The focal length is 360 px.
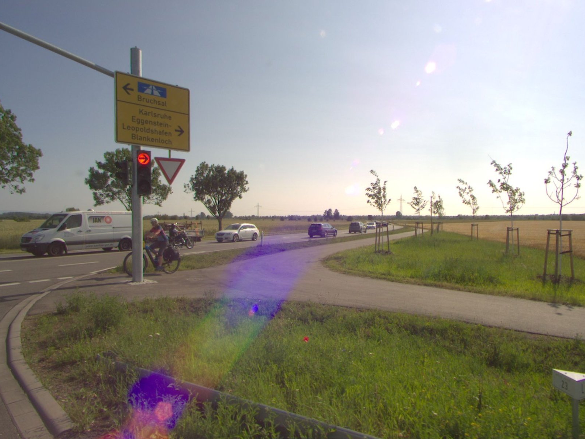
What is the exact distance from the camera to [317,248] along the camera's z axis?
24224mm

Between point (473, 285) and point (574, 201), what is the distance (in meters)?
5.42

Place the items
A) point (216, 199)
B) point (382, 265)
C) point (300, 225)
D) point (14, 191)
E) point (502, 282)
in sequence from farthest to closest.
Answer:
point (300, 225)
point (216, 199)
point (14, 191)
point (382, 265)
point (502, 282)

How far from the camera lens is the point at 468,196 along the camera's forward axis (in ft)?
119

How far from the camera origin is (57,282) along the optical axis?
31.4 feet

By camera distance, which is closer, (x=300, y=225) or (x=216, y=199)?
(x=216, y=199)

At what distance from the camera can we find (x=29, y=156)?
3005cm

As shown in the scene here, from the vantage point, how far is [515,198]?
2104 cm

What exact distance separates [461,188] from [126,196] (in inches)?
1422

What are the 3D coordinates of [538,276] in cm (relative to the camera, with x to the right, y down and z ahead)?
(941, 210, 1350)

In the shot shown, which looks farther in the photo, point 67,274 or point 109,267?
point 109,267

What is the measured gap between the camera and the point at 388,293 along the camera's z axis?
368 inches

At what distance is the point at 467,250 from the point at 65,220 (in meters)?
24.6

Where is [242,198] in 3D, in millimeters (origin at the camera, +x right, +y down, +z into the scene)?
(-6938, -2828, 49844)

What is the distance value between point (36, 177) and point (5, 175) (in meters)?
3.47

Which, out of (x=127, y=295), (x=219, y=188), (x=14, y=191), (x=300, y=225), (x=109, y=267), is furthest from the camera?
(x=300, y=225)

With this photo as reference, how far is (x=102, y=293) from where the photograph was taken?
8.09 metres

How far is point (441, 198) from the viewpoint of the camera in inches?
2197

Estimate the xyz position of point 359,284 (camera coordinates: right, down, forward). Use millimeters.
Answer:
(2023, 1883, 10778)

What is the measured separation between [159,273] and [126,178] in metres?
28.5

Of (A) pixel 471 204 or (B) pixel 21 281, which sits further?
(A) pixel 471 204

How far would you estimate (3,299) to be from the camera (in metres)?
7.33

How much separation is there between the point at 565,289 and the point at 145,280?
11614 millimetres
